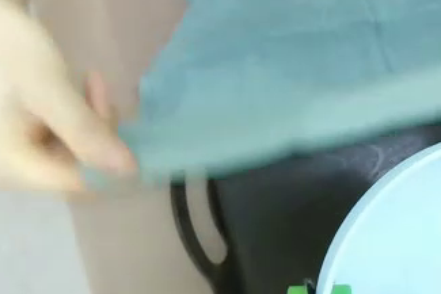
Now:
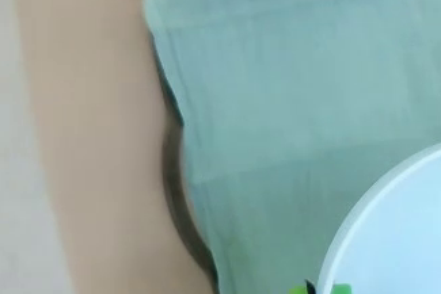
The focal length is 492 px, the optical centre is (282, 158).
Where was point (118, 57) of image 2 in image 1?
[124, 102]
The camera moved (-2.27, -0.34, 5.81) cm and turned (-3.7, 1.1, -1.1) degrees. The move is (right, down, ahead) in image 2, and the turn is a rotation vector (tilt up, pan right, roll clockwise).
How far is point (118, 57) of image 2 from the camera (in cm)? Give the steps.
Match in image 1: (124, 102)
Lens distortion: too large to triangulate
Depth ≈ 33.2 cm
